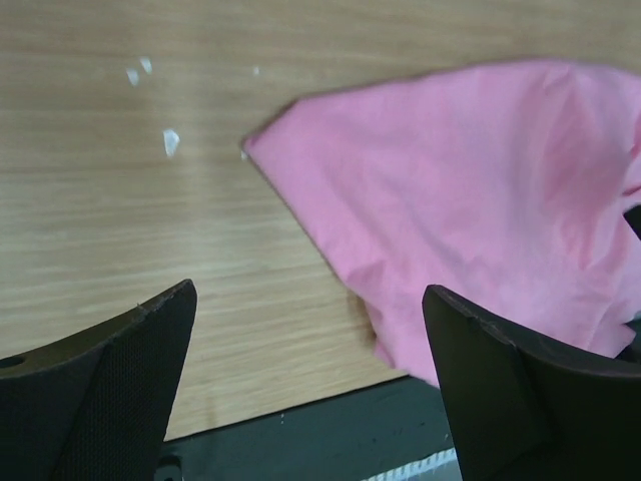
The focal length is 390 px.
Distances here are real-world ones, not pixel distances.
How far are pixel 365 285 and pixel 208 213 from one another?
135 mm

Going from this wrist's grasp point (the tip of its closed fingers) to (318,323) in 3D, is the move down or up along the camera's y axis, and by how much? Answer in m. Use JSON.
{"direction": "down", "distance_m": 0.048}

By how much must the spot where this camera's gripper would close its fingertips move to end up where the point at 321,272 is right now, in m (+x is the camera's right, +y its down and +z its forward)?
(0.003, 0.005, 0.163)

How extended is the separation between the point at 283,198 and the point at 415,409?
259 millimetres

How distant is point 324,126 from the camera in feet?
0.920

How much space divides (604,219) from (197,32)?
430 millimetres

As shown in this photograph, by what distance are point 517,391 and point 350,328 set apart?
0.261m

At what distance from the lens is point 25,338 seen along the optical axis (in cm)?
24.1

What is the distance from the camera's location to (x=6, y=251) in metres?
0.226

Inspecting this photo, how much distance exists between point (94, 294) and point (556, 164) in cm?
41.5

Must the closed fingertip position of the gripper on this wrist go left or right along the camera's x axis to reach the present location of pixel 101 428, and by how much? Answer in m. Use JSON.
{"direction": "left", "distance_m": 0.043}

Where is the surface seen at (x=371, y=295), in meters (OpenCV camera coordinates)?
(0.040, 0.042, 0.316)

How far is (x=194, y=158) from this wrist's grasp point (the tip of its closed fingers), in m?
0.148

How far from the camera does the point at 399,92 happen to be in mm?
295

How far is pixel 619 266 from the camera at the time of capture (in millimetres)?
424

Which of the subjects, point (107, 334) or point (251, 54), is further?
point (251, 54)

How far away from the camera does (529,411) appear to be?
0.254 feet

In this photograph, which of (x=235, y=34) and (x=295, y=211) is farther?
(x=295, y=211)

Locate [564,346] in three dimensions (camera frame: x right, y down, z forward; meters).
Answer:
(0.054, 0.023, 0.087)

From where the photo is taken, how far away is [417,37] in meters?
0.290

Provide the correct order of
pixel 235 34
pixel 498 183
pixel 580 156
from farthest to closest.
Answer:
pixel 580 156, pixel 498 183, pixel 235 34

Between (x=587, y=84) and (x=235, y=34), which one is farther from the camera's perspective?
(x=587, y=84)

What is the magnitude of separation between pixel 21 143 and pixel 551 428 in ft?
0.879

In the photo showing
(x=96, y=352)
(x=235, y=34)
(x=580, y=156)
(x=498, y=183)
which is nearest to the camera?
(x=96, y=352)

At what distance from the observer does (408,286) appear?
0.329 meters

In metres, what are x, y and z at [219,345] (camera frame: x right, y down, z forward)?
(-0.076, 0.077, 0.295)

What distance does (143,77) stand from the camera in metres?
0.229
